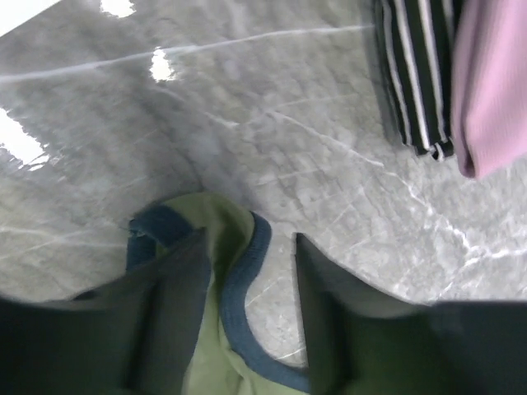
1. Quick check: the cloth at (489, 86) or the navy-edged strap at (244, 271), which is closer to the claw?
navy-edged strap
